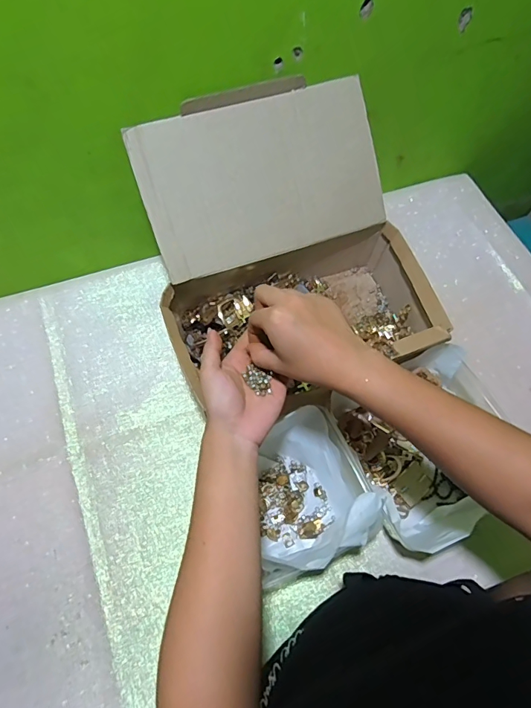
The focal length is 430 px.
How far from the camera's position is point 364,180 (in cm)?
59.5

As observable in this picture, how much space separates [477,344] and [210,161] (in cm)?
46.5

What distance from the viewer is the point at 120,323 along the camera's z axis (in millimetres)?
655

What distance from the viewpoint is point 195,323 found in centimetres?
63.6

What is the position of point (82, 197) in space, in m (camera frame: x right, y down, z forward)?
(-0.241, -0.206, 0.568)

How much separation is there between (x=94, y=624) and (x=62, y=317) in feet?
1.361

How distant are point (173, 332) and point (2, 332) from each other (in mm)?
299

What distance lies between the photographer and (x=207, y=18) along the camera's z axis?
0.459m

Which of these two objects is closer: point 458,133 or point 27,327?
point 27,327

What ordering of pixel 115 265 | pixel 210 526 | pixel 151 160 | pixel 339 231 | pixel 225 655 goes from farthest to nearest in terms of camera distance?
pixel 115 265, pixel 339 231, pixel 151 160, pixel 210 526, pixel 225 655

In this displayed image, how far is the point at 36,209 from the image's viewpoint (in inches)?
22.52

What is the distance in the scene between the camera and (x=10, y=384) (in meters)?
0.608

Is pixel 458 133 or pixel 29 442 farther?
pixel 458 133

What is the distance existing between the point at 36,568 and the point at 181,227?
44.1 centimetres

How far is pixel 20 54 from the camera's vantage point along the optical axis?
1.369 ft

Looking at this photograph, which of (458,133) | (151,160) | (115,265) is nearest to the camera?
(151,160)

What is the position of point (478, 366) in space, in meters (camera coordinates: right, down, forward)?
(0.316, 0.018, 0.639)

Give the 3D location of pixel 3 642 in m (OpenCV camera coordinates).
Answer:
(-0.283, 0.312, 0.465)

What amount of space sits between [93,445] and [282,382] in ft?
0.981

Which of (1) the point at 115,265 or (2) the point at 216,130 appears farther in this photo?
(1) the point at 115,265

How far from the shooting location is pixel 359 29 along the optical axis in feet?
1.700

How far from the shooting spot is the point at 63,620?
1.559 feet

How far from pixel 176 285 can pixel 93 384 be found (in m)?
0.189
